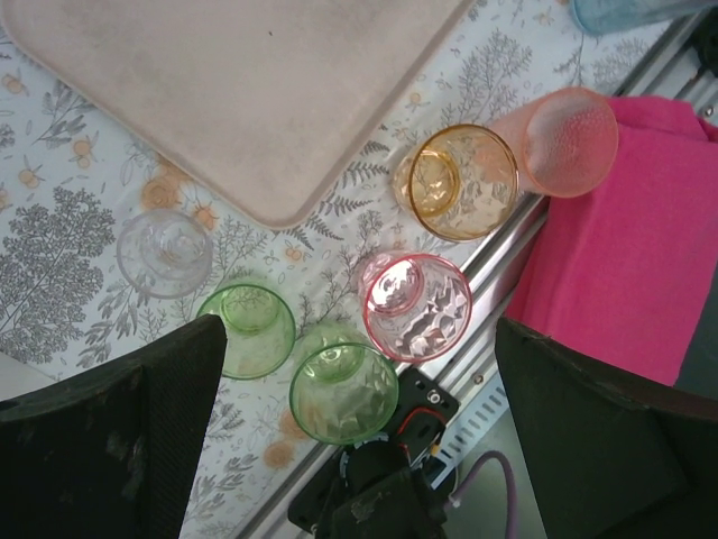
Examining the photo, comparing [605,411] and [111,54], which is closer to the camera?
[605,411]

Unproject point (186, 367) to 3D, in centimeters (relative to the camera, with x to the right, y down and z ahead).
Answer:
(-4.5, 2.6, 11.7)

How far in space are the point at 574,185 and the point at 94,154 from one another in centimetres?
37.7

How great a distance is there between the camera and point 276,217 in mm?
379

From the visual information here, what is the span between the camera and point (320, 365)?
409mm

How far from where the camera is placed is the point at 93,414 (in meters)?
0.077

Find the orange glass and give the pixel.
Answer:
(462,181)

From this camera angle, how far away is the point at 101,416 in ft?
0.260

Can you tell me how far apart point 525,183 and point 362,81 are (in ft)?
0.522

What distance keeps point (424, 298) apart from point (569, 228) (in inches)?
5.58

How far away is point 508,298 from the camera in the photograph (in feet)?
1.445

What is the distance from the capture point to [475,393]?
1.492ft

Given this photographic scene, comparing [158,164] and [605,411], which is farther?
[158,164]

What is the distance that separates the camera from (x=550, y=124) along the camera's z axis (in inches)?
14.65

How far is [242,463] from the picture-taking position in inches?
16.75

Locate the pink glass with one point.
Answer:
(417, 307)

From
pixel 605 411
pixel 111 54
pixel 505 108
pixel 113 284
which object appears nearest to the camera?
pixel 605 411

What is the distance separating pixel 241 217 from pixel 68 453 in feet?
1.053

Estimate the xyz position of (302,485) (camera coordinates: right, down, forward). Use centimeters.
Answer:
(-5.3, 21.8, 44.2)
